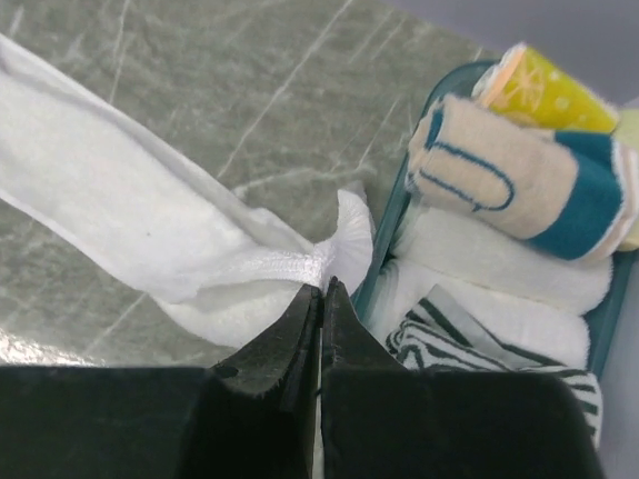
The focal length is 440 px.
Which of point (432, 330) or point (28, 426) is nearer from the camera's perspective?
point (28, 426)

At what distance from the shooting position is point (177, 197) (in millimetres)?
455

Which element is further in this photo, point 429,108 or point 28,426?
point 429,108

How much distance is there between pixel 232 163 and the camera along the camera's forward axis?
0.467 m

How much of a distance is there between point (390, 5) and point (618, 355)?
1.473ft

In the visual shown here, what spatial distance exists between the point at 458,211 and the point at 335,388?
37.5 centimetres

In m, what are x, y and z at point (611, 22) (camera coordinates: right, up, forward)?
(0.296, 0.219, 0.422)

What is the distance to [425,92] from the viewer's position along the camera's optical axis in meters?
0.500

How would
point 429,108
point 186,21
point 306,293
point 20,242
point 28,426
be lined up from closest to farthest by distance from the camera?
point 28,426, point 306,293, point 429,108, point 20,242, point 186,21

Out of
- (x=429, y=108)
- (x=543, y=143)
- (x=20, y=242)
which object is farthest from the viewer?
(x=20, y=242)

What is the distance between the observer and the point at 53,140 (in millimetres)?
448

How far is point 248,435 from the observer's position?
4.9cm

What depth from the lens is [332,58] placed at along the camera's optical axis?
491mm

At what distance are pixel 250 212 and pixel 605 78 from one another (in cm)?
44.5

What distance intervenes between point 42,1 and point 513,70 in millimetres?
478

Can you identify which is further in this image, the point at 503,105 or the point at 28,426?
the point at 503,105

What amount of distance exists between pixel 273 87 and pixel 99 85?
7.07 inches

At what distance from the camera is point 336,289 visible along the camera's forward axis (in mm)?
135

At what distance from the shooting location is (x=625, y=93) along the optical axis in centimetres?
51.1

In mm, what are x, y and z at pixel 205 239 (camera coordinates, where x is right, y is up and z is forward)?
(-114, 0, 442)

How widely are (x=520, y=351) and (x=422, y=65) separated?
1.094ft

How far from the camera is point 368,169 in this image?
484mm

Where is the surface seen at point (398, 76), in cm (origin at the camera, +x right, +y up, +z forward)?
(9.1, 18.9, 49.8)
